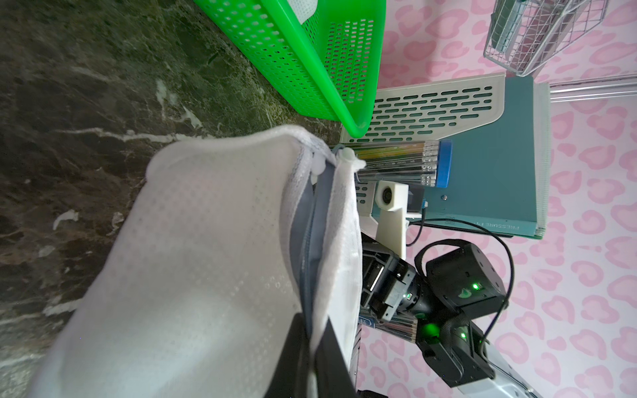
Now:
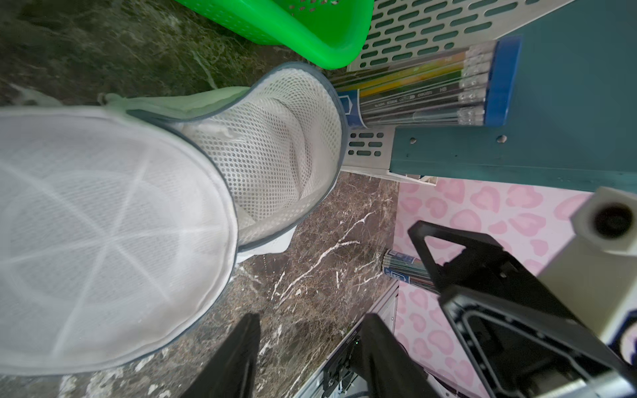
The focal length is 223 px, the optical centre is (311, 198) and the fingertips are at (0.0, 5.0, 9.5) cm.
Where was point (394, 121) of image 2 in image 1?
[380, 178]
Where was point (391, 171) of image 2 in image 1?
[372, 215]
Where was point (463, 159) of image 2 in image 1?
[422, 208]
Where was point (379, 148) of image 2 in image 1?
[364, 198]
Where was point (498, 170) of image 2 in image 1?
[444, 216]
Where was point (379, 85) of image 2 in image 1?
[371, 153]
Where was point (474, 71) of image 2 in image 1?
[429, 154]
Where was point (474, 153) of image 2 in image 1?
[429, 205]
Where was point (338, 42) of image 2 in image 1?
[358, 122]
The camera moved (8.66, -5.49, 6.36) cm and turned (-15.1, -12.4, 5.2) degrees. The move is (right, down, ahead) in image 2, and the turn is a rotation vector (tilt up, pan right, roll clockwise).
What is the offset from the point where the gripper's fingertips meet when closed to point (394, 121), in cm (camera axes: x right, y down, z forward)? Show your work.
Same point in image 1: (380, 178)
Lens distortion: small
Without the rotation = (380, 178) rotated by (15.1, 12.4, -5.2) degrees = (440, 100)
Parallax in x = 440 - 394 = 46 px
Pixels from centre = 440 - 311 = 129 px
Depth = (focal length * move right - pixels from centre * move ahead) / parallax = (223 * 8.66 - 129 * 6.36) / 46 = (1931.18 - 820.44) / 46 = 1110.74 / 46 = 24.1 cm
Right of the camera ~ 9.1 cm
Down from the camera ~ -7.9 cm
From the fingertips = (right, down, depth) - fingertips = (9.1, -7.9, 24.1) - (0.0, 5.0, 9.5) = (9.1, -12.9, 14.6) cm
Is that point where the fingertips would close? no
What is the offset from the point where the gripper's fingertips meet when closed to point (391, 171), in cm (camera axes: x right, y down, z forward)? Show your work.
Same point in image 1: (372, 215)
Lens distortion: small
Without the rotation = (372, 215) rotated by (15.1, 12.4, -5.2) degrees = (429, 146)
Parallax in x = 429 - 391 = 38 px
Pixels from centre = 429 - 311 = 118 px
Depth = (focal length * move right - pixels from centre * move ahead) / parallax = (223 * 8.66 - 118 * 6.36) / 38 = (1931.18 - 750.48) / 38 = 1180.7 / 38 = 31.1 cm
Right of the camera ~ 11.3 cm
Down from the camera ~ -3.6 cm
From the fingertips = (right, down, depth) - fingertips = (11.3, -3.6, 31.1) - (0.0, 5.0, 9.5) = (11.3, -8.6, 21.6) cm
Is that point where the fingertips would close? no
